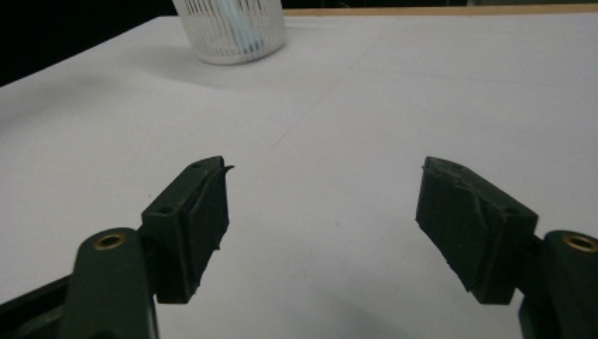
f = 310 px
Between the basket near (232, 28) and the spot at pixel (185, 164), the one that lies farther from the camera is the basket near (232, 28).
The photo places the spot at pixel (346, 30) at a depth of 38 centimeters.
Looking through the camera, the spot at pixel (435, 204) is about 9 centimeters away.
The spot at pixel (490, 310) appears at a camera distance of 12 centimeters.
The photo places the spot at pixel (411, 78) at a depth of 26 centimeters.
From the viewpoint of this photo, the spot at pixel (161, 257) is 7 centimeters away.
